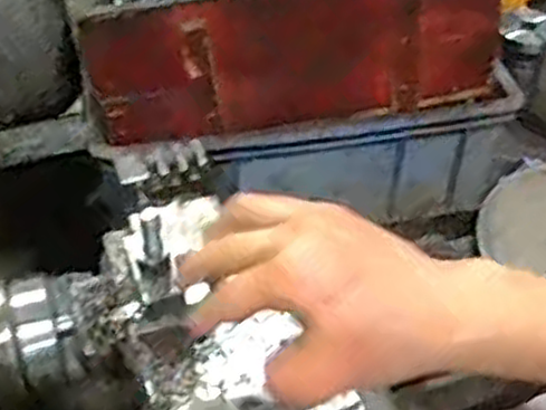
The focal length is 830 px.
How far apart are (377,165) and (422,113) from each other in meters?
0.07

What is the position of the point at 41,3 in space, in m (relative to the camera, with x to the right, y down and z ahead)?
(-0.189, -0.166, 0.695)

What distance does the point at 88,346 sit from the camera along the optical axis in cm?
57.9

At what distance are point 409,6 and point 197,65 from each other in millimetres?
183

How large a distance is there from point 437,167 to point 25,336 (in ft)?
1.54

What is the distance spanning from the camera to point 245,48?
0.69 meters

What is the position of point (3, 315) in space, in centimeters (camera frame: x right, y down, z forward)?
(-14.3, 5.9, 45.6)

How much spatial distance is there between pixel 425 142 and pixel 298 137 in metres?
0.13

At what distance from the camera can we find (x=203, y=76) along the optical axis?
68.9 centimetres

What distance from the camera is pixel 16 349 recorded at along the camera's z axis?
45.6cm

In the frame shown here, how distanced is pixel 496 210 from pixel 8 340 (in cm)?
39.0

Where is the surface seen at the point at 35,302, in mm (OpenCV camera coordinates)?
(-129, 53, 463)

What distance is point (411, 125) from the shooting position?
0.77m

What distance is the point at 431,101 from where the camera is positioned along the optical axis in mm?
761

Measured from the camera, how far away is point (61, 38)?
2.327ft

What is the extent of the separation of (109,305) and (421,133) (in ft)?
1.13

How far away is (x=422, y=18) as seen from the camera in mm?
699

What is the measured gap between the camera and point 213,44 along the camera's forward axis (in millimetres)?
672
